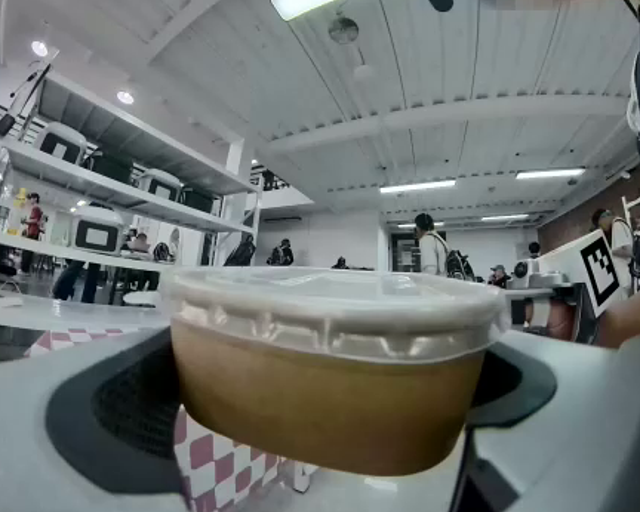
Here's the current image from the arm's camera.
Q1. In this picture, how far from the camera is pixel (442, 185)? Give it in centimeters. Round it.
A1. 351

